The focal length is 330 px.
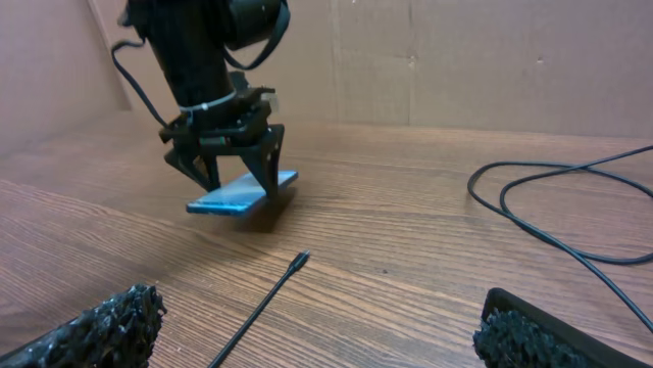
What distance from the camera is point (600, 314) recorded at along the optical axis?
26.0 cm

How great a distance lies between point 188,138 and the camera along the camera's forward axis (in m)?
0.322

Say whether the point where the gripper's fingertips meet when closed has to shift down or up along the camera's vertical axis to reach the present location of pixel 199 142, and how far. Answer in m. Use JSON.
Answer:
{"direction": "up", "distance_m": 0.074}

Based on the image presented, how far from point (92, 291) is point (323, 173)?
1.068 ft

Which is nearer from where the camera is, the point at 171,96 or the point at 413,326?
the point at 413,326

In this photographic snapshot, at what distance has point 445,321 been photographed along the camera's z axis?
0.898ft

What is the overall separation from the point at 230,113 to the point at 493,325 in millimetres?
285

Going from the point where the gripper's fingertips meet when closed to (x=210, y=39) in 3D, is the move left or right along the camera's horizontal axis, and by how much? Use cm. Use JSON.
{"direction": "left", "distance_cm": 9.7}

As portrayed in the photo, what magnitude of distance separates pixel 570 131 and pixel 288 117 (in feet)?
1.717

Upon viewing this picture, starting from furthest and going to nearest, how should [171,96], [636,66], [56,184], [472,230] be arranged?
[171,96]
[56,184]
[636,66]
[472,230]

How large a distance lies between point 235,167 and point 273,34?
30.3cm

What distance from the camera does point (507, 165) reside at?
0.462 metres

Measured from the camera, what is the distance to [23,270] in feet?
1.339

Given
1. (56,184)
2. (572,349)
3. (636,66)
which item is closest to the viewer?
(572,349)

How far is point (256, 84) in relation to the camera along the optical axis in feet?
2.432

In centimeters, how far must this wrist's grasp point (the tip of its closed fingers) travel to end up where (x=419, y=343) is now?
20.4

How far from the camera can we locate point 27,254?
437 mm

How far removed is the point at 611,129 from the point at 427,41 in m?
0.304

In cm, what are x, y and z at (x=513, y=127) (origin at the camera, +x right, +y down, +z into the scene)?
(31.6, -9.2, 54.5)

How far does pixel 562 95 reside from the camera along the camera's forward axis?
1.615 feet

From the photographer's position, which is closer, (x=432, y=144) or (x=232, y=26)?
(x=232, y=26)

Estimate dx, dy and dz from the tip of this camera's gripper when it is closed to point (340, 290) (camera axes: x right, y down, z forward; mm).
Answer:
(17, 68, 220)

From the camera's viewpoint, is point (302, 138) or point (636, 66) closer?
point (636, 66)

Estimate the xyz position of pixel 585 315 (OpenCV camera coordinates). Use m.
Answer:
(0.209, 0.106, 0.261)

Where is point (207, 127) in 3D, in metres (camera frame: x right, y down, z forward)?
(-0.109, -0.052, 0.313)

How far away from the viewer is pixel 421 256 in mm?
338

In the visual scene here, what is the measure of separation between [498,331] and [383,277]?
24.1cm
